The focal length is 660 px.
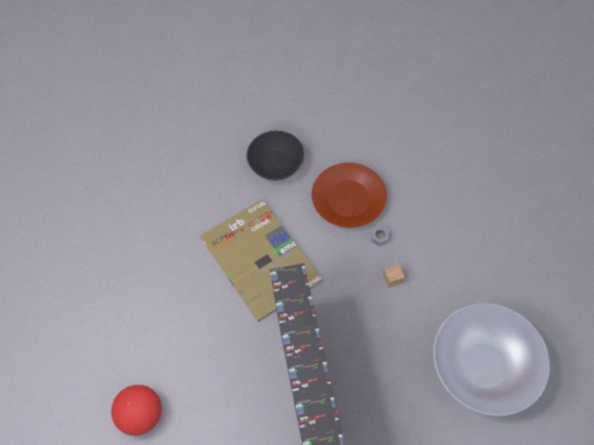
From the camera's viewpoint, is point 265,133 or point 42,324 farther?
point 265,133

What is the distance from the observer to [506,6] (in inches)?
62.04

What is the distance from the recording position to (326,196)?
1344mm

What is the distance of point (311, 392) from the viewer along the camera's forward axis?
965mm

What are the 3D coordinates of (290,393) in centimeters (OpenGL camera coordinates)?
(-1.1, -30.2, -116.8)

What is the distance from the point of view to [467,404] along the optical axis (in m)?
1.11

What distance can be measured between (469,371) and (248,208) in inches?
20.56

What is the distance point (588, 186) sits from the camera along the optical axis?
4.405ft

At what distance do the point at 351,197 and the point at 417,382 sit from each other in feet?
1.27

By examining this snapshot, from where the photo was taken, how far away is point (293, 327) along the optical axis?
3.319 feet

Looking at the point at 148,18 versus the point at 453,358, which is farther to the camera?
the point at 148,18

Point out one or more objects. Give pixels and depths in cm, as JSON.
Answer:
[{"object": "bowl", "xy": [491, 359], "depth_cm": 118.2}, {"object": "plate", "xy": [349, 195], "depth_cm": 134.5}, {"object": "nut", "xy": [378, 240], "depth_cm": 128.2}, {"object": "book", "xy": [254, 254], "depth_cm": 128.1}]

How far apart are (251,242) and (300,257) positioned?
0.10 meters

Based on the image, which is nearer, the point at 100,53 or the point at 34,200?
the point at 34,200

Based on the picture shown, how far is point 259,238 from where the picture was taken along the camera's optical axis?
129.6 centimetres

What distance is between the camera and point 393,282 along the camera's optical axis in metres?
1.23

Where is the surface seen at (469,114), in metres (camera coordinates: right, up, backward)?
(0.373, 0.234, -1.434)

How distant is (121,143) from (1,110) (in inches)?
11.62
